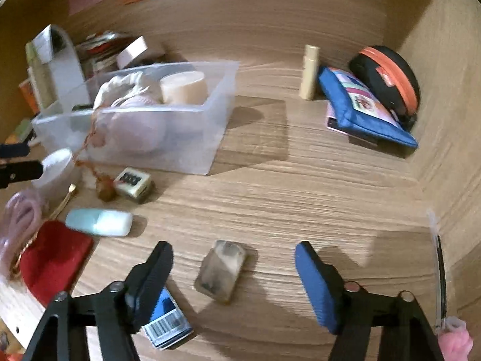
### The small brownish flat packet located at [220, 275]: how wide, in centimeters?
2.7 centimeters

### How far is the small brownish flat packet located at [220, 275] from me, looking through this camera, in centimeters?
12.7 centimeters

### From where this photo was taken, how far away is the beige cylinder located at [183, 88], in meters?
0.193 meters

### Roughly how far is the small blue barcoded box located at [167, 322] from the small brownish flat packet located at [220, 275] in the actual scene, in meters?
0.046 meters

